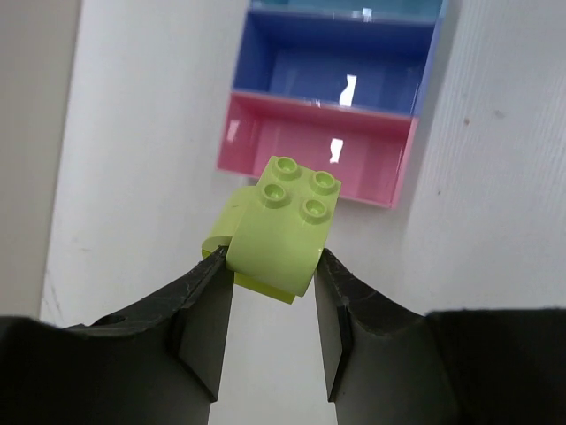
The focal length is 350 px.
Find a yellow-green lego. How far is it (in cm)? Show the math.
Location: (274, 223)
Opposite edges: (246, 287), (296, 163)
Apparent size = sqrt((296 - 246)^2 + (287 - 163)^2) = 134 px
Real size: about 5.2 cm
Depth = focal length * real size / apparent size = 350 * 5.2 / 134 = 13.6 cm
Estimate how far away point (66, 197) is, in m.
0.466
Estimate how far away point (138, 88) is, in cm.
42.5
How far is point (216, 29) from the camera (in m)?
0.391
